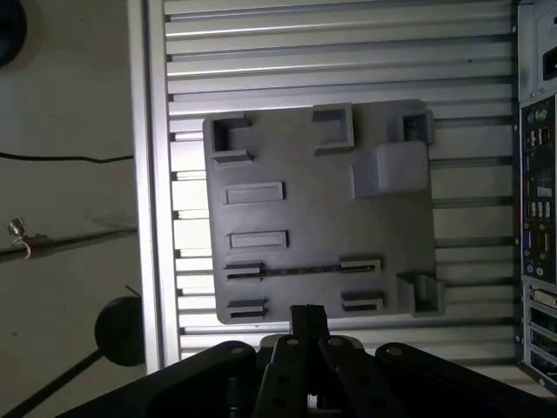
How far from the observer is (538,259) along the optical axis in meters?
0.296

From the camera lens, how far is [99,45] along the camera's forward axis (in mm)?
1149

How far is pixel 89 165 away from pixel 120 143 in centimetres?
13.4

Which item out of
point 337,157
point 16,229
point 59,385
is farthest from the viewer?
point 59,385

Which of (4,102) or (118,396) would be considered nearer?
(118,396)

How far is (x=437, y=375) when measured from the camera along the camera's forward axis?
0.099 m

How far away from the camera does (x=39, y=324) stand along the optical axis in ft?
3.945

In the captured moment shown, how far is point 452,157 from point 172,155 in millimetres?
278

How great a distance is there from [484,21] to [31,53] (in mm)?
1384

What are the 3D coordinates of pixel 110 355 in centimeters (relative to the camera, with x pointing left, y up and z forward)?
(58.0, -49.0, 116.9)

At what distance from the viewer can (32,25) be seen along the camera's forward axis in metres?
1.159

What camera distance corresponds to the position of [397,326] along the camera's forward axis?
1.117 feet

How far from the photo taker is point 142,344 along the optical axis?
1170 mm

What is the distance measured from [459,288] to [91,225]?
3.864 ft

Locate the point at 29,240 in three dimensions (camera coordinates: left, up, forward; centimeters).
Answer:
(32.8, -3.7, 44.7)

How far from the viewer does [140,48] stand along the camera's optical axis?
34.5 centimetres

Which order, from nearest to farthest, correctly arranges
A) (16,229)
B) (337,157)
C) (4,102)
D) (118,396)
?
(118,396)
(337,157)
(16,229)
(4,102)

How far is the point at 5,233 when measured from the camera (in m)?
1.197

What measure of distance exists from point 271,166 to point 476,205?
204 millimetres

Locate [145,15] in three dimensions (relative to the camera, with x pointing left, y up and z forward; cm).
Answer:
(13.5, 20.1, 34.6)

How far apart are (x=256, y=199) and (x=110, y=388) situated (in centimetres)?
121.5

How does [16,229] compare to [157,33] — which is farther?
[16,229]

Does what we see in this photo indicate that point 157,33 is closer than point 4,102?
Yes
